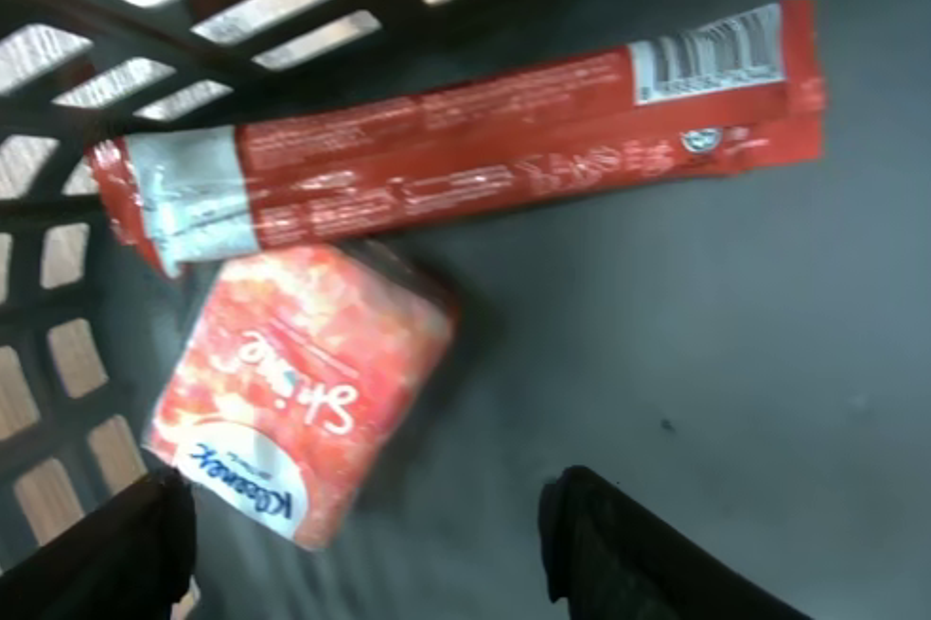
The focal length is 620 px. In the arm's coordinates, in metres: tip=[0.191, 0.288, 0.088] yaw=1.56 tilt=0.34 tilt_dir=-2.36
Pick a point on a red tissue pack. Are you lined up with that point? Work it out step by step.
Red tissue pack: pixel (309, 384)
Where the gripper would land: (423, 384)
Error right in the picture: about -0.026 m
Error up in the picture: about -0.001 m
Picture right, in the arm's axes = (cos(yaw), sin(yaw)) = (cos(1.56), sin(1.56)) = (0.011, 1.000)
Picture up, in the arm's axes = (-sin(yaw), cos(yaw)) = (-1.000, 0.011)
Move = error right * picture right + error up * picture up = -0.026 * (0.011, 1.000) + (-0.001) * (-1.000, 0.011) = (0.001, -0.026) m
New position = tip + move = (0.191, 0.288) + (0.001, -0.026) = (0.192, 0.262) m
Distance to move = sqrt(0.001^2 + (-0.026)^2) = 0.026 m
Lined up (within 0.02 m)? 0.026 >= 0.02, so no
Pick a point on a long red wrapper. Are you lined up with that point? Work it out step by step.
Long red wrapper: pixel (470, 120)
Where the gripper would land: (423, 384)
Error right in the picture: about 0.008 m
Error up in the picture: about 0.059 m
Picture right, in the arm's axes = (cos(yaw), sin(yaw)) = (cos(1.56), sin(1.56)) = (0.011, 1.000)
Picture up, in the arm's axes = (-sin(yaw), cos(yaw)) = (-1.000, 0.011)
Move = error right * picture right + error up * picture up = 0.008 * (0.011, 1.000) + 0.059 * (-1.000, 0.011) = (-0.059, 0.009) m
New position = tip + move = (0.191, 0.288) + (-0.059, 0.009) = (0.132, 0.297) m
Distance to move = sqrt((-0.059)^2 + 0.009^2) = 0.060 m
Lined up (within 0.02 m)? 0.060 >= 0.02, so no
